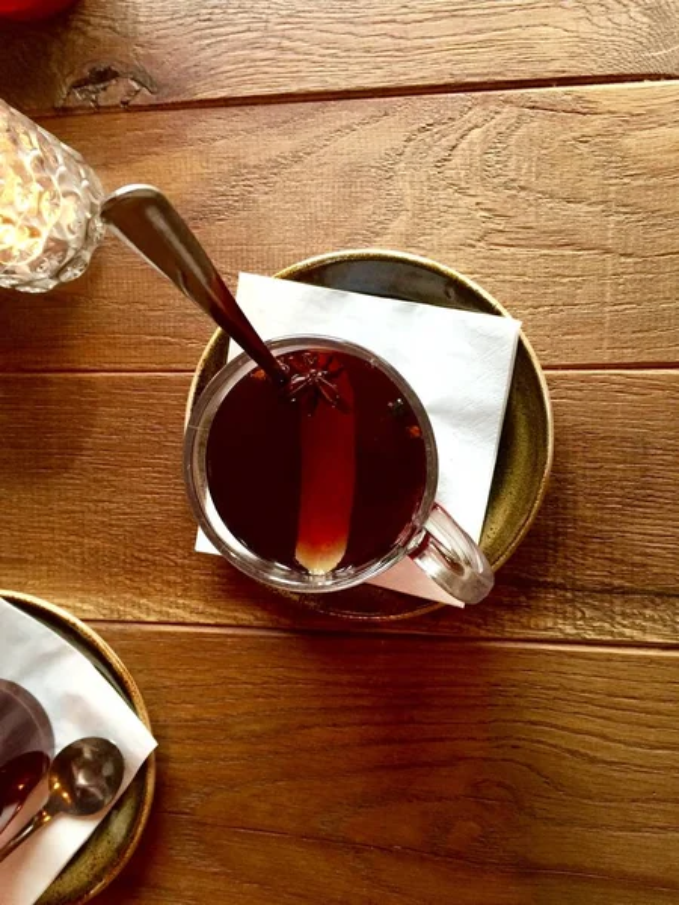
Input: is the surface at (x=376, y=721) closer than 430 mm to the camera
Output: nope
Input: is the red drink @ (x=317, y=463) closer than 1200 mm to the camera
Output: yep
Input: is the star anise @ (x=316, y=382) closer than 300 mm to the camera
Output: nope
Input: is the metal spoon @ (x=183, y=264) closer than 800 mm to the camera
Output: yep
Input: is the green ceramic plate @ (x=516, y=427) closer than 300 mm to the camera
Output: nope
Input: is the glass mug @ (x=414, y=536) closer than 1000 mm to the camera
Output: yep
